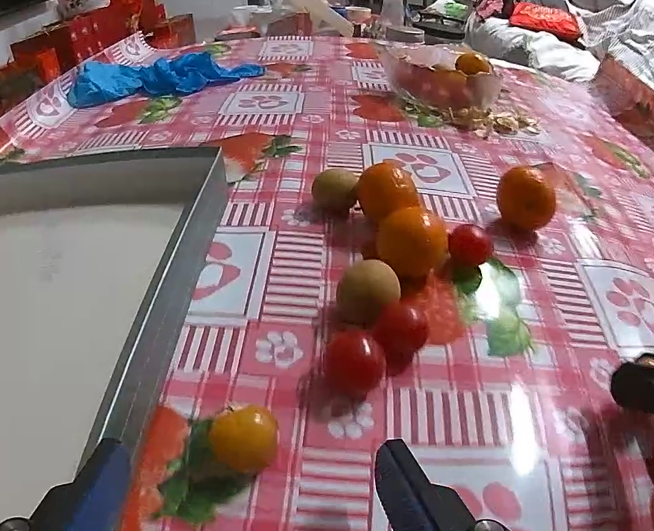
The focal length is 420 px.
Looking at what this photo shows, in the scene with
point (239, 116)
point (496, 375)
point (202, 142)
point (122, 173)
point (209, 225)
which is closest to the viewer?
point (496, 375)

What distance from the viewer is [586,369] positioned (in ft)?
0.563

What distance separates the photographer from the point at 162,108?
0.389 meters

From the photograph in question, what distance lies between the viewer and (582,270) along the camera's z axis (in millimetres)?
225

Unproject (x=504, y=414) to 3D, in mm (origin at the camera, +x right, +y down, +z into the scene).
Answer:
(73, 56, 152)

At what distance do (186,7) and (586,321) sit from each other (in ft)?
15.371

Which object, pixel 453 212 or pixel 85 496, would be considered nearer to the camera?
pixel 85 496

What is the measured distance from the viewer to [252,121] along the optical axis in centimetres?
35.1

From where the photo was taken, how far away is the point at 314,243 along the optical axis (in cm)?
22.4

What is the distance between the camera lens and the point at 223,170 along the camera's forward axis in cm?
23.7

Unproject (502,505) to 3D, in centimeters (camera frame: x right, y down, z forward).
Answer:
(6.6, 8.0, 12.4)

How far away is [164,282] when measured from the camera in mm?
148

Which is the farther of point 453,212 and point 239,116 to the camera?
point 239,116

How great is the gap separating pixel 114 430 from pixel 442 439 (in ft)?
0.374

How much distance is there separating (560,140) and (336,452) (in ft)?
1.303

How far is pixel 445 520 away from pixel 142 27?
2.921 metres

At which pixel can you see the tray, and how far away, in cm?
(178, 248), 16.4 cm

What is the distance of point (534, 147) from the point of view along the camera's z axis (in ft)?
1.157

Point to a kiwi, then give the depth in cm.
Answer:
[367, 291], 17.4 cm
